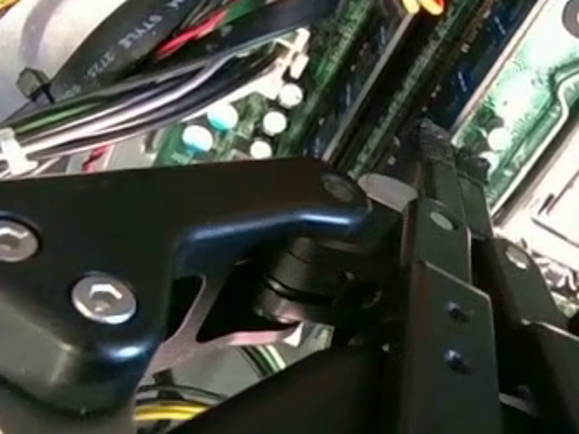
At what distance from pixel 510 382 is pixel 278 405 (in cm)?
3.9

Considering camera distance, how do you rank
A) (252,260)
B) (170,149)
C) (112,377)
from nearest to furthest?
(112,377) → (252,260) → (170,149)

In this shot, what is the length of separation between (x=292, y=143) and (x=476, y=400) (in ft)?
0.382

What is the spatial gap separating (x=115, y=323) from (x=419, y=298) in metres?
0.039

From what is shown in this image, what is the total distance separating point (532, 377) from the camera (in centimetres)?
9.1

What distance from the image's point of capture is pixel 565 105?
6.91 inches

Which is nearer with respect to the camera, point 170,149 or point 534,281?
point 534,281

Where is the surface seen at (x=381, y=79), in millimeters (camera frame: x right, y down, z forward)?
(23, -35, 173)

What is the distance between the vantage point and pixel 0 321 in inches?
2.83

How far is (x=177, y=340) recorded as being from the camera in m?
0.102

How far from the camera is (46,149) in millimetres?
124

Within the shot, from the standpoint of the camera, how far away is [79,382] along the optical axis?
0.072m

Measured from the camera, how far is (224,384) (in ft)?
0.810

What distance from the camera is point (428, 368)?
0.259 ft

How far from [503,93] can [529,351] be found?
0.328 feet

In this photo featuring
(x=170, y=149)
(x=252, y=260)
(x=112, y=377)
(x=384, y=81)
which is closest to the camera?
(x=112, y=377)

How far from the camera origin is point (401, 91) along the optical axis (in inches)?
6.92

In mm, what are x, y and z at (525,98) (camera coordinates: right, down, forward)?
(63, -31, 177)

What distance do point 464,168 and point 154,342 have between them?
0.317 feet

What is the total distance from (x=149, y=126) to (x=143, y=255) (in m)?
0.051

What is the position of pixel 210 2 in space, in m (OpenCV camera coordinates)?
(-0.013, -0.035, 0.116)

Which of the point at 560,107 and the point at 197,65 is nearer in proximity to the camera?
the point at 197,65

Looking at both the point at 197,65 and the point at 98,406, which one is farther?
the point at 197,65
